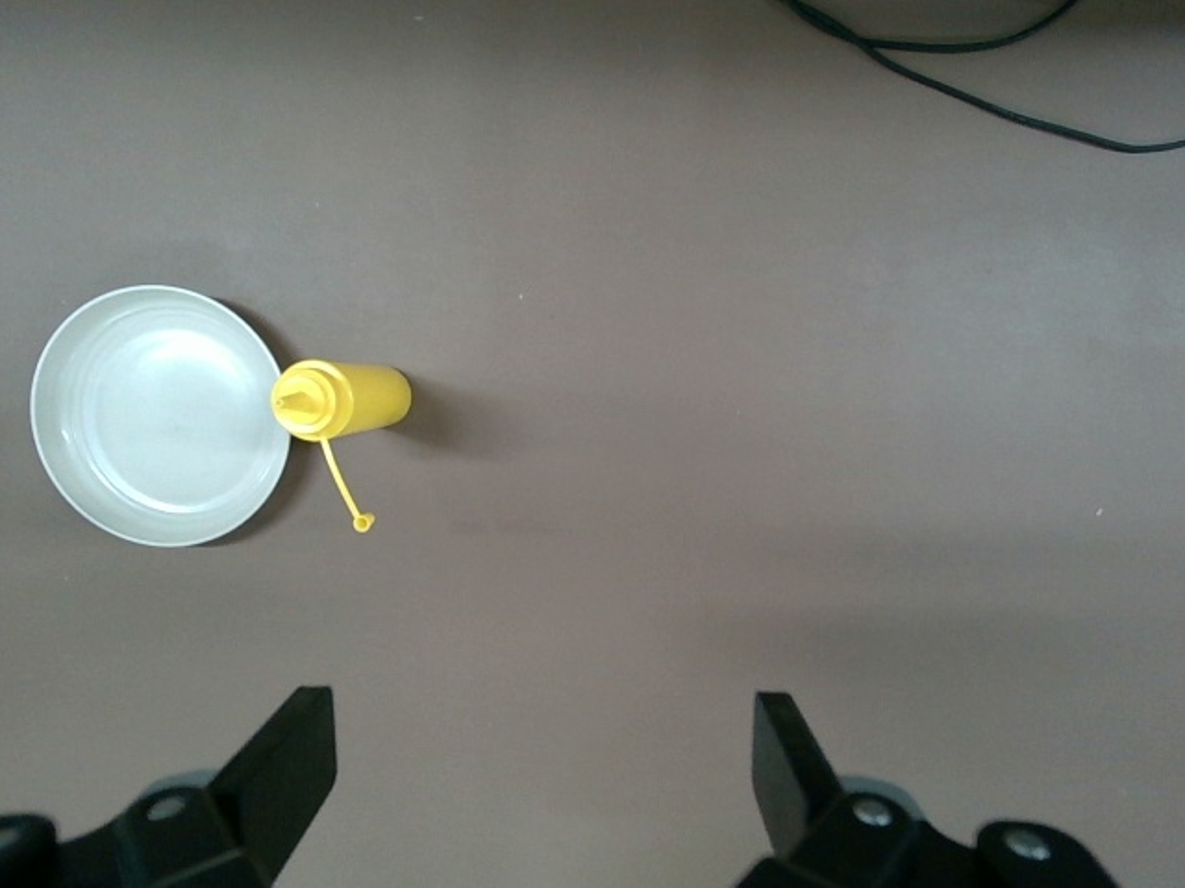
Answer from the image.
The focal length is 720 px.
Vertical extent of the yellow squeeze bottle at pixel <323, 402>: 16.0 centimeters
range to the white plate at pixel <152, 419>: 55.6 centimeters
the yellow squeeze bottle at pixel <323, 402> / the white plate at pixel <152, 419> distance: 24.0 centimeters
